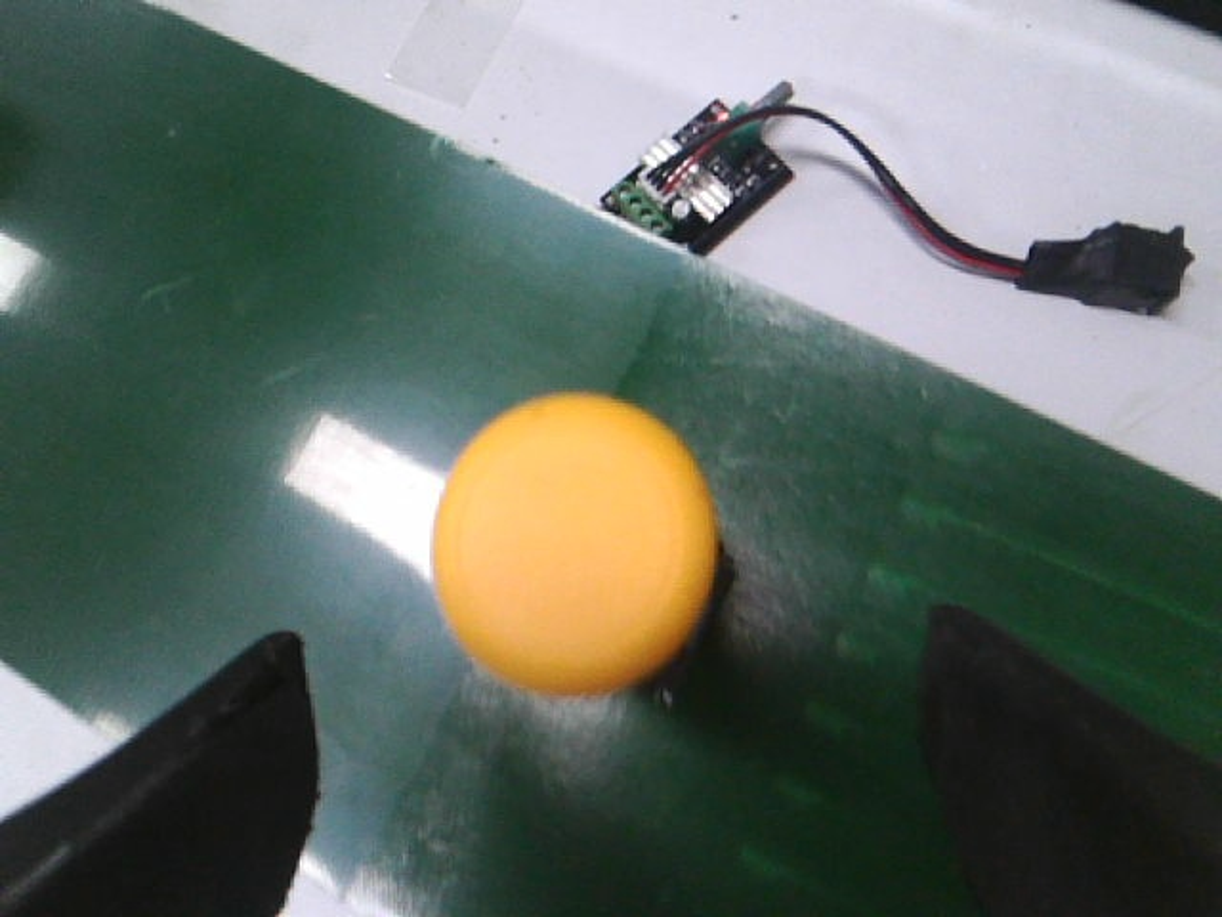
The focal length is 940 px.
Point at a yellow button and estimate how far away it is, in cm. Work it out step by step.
Position in the image: (575, 533)
Edge pixels: (575, 394), (575, 692)
Size in the image = 692 - 394 = 298 px
Actual size: about 4.0 cm
Distance = focal length * actual size / size in the image = 940 * 4.0 / 298 = 12.6 cm
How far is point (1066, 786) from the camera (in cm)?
8.4
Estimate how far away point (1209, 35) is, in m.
0.286
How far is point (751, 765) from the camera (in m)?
0.180
